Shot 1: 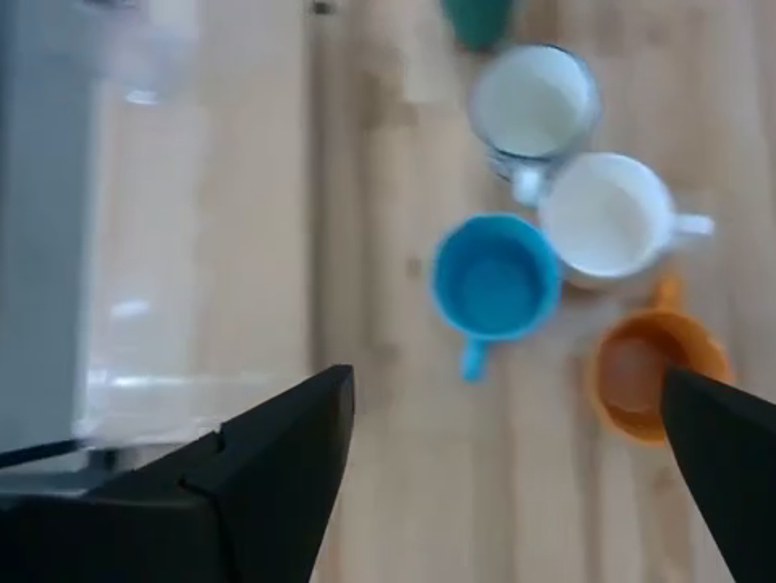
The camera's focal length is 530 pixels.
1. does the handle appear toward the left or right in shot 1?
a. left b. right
b
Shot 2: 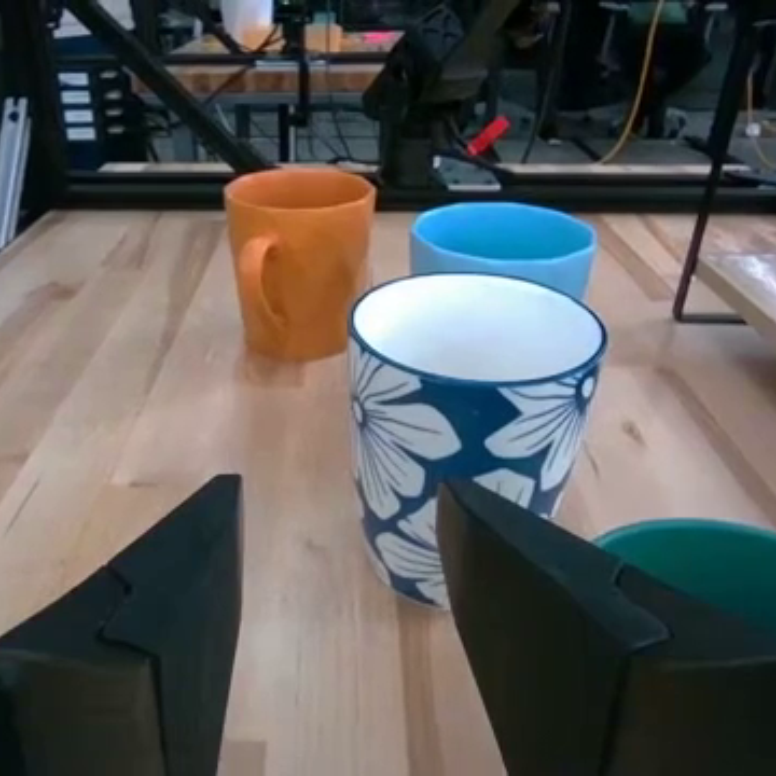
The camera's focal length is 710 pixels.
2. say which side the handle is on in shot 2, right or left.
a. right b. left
b
